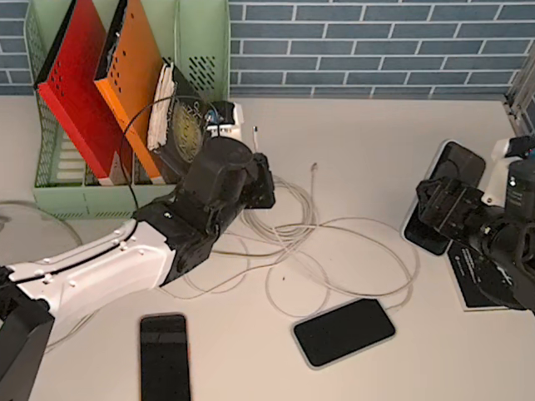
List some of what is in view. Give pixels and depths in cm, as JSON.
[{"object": "phone with orange case", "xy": [163, 339], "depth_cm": 89.1}]
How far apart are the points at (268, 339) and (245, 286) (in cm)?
9.5
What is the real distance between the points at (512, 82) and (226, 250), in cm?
71.2
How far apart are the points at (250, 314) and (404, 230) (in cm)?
27.8
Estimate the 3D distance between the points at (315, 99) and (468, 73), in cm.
30.9
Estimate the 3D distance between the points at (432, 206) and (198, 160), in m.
0.295
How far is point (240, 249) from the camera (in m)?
1.017
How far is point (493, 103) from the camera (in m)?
1.241
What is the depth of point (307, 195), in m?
1.081
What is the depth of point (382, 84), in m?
1.244
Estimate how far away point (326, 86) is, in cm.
125.3
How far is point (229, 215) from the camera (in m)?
0.728
